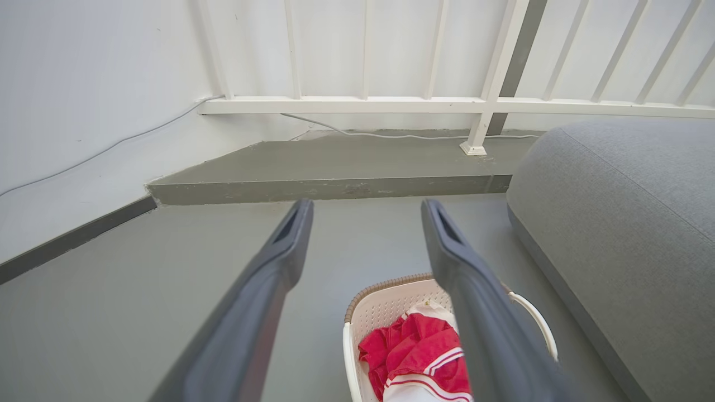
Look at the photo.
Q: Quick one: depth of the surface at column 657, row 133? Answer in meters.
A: Approx. 0.469 meters
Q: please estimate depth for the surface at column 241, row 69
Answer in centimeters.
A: Approx. 78.4 centimeters
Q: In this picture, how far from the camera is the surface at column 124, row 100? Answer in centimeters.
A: Approx. 60.9 centimeters
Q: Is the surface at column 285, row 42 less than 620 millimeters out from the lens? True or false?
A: False
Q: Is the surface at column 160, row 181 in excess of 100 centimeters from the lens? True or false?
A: False
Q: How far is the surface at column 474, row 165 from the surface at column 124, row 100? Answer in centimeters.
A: Approx. 96.1 centimeters
